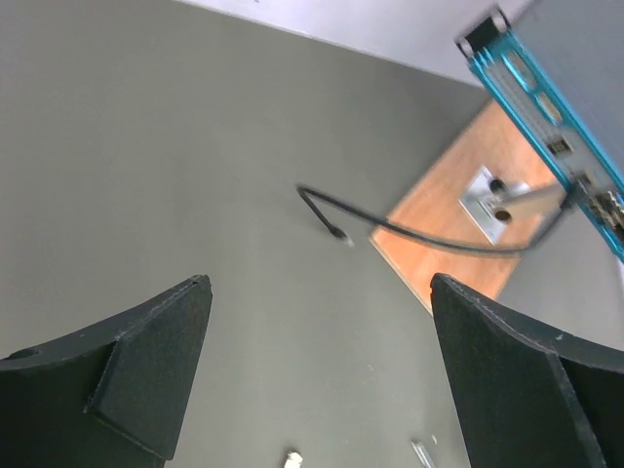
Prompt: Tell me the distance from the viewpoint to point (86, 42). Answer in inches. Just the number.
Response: 16.8

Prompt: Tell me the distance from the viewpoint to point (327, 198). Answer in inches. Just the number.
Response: 20.0

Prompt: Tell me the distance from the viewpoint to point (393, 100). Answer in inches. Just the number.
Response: 24.1

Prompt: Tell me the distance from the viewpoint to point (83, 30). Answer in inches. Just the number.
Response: 16.8

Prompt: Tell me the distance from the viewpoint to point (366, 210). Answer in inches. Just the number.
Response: 21.5

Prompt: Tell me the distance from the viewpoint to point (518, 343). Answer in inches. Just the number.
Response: 3.3

